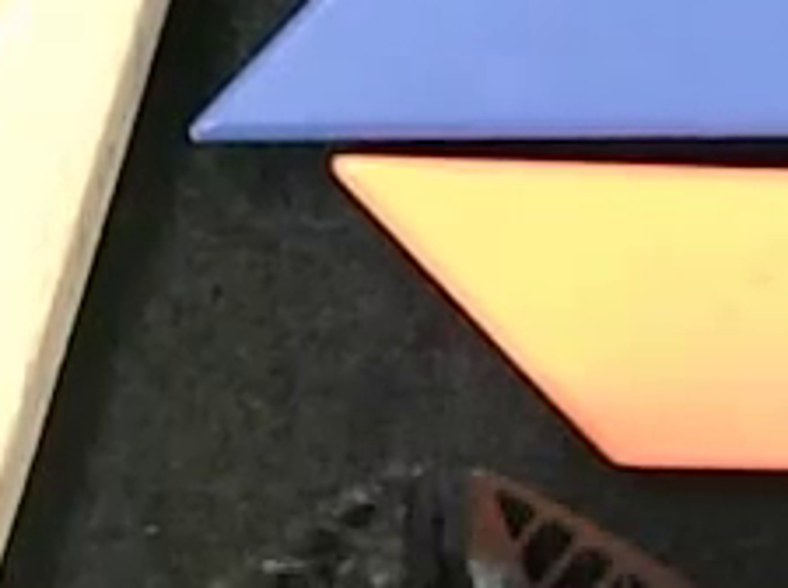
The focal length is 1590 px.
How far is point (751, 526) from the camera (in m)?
0.15
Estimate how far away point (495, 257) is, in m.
0.13
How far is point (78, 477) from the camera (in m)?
0.14
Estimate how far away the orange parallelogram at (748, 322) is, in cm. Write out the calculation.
Real size ≈ 2.6 cm
Endpoints: (743, 471), (755, 170)
Apparent size = √((755 − 743)² + (471 − 170)²) = 301 px
Distance from the camera = focal length × real size / apparent size = 1590 × 2.6 / 301 = 13.7 cm
